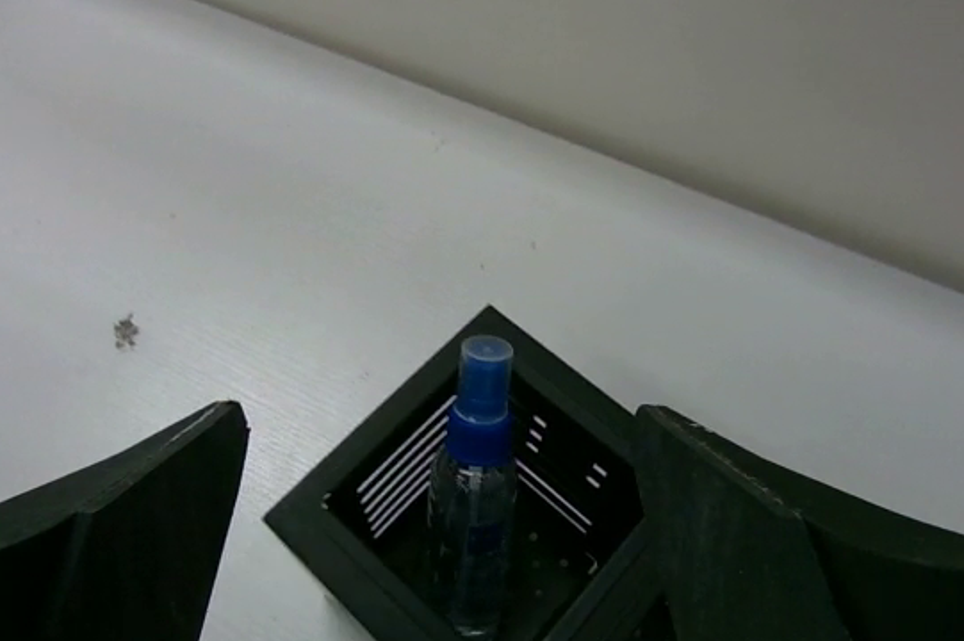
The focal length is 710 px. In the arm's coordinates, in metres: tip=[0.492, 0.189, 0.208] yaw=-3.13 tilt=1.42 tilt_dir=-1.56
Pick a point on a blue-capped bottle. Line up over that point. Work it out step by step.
Blue-capped bottle: at (473, 470)
Where the gripper would land: (433, 573)
Gap right in the picture ≈ 0.013 m
Gap up in the picture ≈ 0.024 m
Picture right, in the arm's axes = (cos(yaw), sin(yaw)) = (cos(-3.13), sin(-3.13)) = (-1.000, -0.012)
Picture up, in the arm's axes = (-sin(yaw), cos(yaw)) = (0.012, -1.000)
Move = gap right × picture right + gap up × picture up = 0.013 × (-1.000, -0.012) + 0.024 × (0.012, -1.000) = (-0.013, -0.024) m
New position = tip + move = (0.492, 0.189) + (-0.013, -0.024) = (0.479, 0.165) m
Distance to move = √((-0.013)² + (-0.024)²) = 0.027 m
Lined up to begin with (within 0.02 m)? 0.027 ≥ 0.02, so no
